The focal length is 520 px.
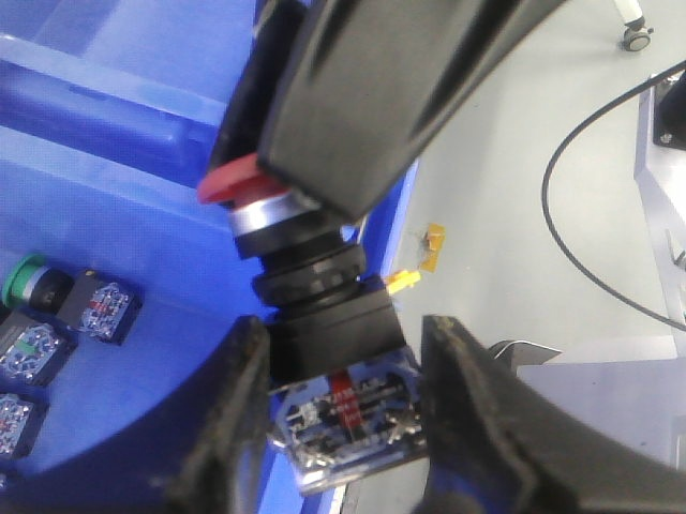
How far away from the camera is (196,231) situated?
0.818ft

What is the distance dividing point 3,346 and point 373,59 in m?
0.34

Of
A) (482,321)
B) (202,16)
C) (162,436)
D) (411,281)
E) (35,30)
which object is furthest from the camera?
(482,321)

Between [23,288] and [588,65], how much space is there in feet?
5.33

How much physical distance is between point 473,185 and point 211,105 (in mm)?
1188

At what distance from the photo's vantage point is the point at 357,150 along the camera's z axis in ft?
0.27

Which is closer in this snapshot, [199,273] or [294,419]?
[294,419]

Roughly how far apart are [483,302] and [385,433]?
1.18 metres

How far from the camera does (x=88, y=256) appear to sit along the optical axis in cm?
33.4

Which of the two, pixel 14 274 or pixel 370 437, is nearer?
pixel 370 437

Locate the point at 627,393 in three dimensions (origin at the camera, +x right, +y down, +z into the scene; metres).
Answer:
(0.369, 0.209, 0.689)

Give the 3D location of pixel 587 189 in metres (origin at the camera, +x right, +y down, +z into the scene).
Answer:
(0.643, -0.116, 1.395)

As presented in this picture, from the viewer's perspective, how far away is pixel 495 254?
50.85 inches

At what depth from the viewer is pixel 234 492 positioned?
82mm

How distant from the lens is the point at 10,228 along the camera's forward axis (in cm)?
32.7

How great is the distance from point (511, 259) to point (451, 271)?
0.15 m

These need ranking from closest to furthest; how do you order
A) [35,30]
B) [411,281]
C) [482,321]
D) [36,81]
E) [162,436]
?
1. [162,436]
2. [411,281]
3. [36,81]
4. [35,30]
5. [482,321]

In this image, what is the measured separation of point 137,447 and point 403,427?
62mm

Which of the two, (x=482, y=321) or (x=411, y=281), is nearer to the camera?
(x=411, y=281)

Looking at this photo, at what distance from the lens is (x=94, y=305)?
341mm

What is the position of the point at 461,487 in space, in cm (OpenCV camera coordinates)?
(2.0, 4.3, 9.0)

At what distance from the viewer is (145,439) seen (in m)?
0.07

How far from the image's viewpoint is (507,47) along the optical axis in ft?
0.29
